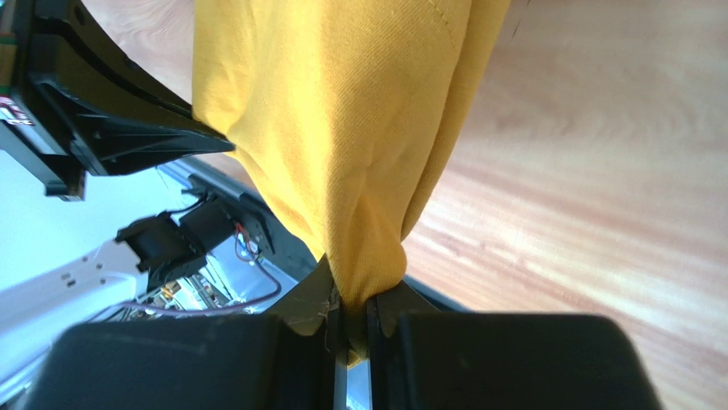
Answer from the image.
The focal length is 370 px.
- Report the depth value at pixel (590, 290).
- 193 mm
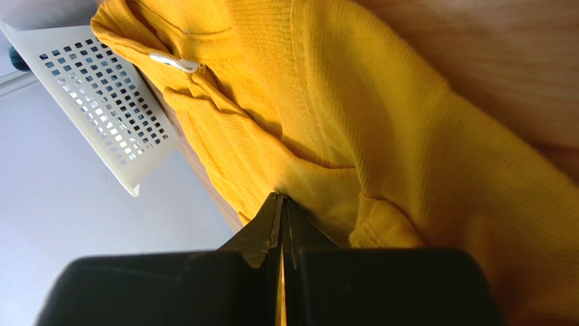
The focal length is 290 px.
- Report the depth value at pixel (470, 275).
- 32 mm
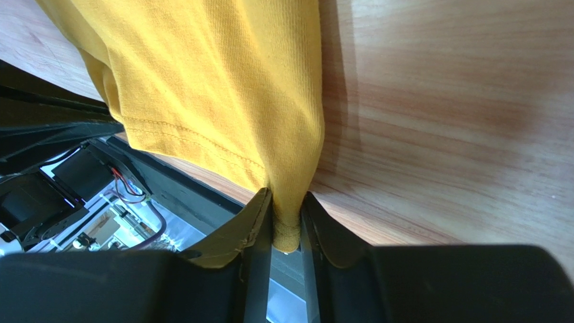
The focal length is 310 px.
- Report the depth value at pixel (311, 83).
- 93 mm
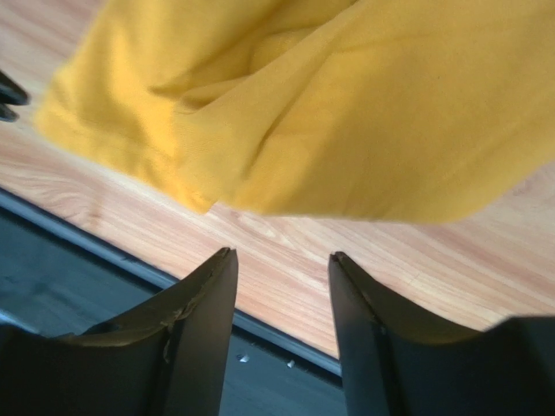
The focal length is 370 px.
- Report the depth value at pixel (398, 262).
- 219 mm
